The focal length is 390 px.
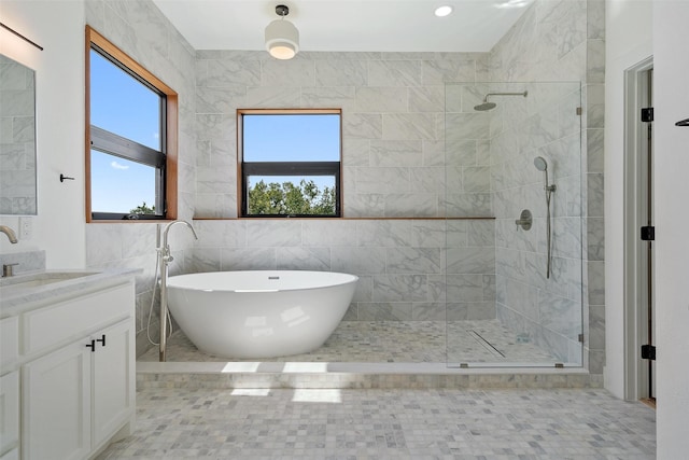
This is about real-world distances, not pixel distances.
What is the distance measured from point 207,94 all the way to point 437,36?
228 centimetres

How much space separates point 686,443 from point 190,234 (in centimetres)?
367

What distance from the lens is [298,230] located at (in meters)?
3.79

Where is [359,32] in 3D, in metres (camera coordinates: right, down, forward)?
(0.13, -1.77, 3.46)

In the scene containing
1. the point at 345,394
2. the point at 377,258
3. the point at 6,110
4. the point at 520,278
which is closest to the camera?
the point at 6,110

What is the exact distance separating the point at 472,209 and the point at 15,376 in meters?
2.71

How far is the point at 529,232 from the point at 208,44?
10.8 feet

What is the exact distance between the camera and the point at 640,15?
210 cm

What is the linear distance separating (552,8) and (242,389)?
3.39 meters

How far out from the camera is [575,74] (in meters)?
2.54

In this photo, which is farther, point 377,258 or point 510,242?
point 377,258

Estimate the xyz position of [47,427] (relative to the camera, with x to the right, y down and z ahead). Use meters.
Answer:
(-1.01, 0.67, 1.31)

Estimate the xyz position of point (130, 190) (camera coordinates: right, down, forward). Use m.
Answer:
(-1.62, -0.30, 2.92)

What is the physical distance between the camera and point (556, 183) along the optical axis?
101 inches

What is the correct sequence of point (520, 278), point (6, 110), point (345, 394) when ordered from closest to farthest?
1. point (6, 110)
2. point (345, 394)
3. point (520, 278)

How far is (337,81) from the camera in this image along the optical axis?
3818 mm

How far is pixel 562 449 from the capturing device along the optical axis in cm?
175

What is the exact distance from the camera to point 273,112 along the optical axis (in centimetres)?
386

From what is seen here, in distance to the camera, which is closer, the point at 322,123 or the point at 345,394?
the point at 345,394

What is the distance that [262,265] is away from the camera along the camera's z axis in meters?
3.79

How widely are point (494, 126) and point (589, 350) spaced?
1.61 meters

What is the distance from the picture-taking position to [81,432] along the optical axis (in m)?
1.48

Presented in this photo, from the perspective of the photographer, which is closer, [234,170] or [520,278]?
[520,278]
